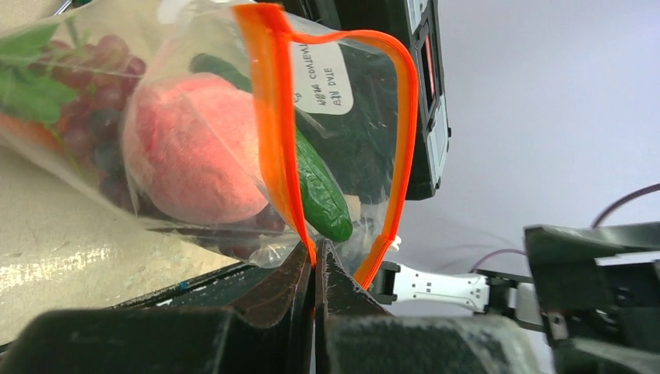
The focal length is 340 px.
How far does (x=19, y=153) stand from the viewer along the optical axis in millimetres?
234

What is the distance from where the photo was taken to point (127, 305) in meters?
0.32

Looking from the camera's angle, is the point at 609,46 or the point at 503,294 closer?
the point at 503,294

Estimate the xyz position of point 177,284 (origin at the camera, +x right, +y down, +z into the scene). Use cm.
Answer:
(-17.1, 10.4, 36.6)

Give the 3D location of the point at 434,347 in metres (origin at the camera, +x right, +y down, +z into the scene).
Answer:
(0.009, 0.015, 0.031)

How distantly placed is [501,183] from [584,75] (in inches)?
10.20

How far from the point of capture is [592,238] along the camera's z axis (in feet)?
0.77

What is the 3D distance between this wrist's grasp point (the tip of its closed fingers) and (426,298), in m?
0.46

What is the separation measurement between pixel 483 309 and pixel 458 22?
613 mm

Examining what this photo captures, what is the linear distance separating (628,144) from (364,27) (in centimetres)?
59.5

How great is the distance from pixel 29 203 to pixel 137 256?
0.332 feet

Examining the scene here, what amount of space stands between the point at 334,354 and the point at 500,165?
79.5 centimetres

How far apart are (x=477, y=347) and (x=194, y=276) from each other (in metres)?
0.41

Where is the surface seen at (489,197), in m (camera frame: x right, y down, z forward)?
(0.347, 0.020, 0.748)

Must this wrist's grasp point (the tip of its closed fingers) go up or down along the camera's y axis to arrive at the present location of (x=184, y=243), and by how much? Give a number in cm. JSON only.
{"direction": "down", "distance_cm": 3.6}

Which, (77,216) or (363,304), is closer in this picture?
(363,304)

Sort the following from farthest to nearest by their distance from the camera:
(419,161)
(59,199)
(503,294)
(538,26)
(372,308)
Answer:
(538,26)
(503,294)
(419,161)
(59,199)
(372,308)

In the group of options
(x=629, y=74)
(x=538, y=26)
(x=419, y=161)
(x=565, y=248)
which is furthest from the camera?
(x=538, y=26)

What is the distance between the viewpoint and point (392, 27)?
362 mm

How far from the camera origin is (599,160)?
65.2 cm

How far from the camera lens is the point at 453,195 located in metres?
0.78

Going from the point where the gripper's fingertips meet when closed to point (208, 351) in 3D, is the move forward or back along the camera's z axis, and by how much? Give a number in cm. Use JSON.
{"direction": "back", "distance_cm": 11.7}

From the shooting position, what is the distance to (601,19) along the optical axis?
638mm

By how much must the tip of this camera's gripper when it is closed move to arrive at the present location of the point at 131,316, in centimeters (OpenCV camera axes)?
(-1.3, -1.2, -11.6)

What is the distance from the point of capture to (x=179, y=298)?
36.5 cm

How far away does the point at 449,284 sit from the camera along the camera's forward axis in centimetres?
56.7

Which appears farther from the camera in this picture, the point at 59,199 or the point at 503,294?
the point at 503,294
